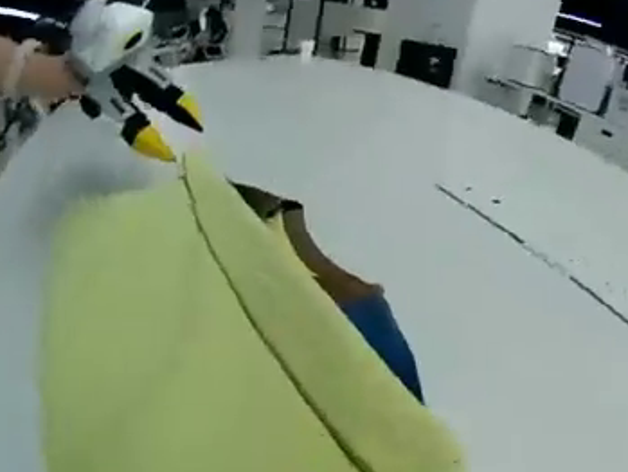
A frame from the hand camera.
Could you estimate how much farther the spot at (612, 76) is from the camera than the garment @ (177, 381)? around 136.4 cm
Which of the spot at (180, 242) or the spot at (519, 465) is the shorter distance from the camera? the spot at (519, 465)
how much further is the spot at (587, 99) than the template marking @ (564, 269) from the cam around 140.2 cm
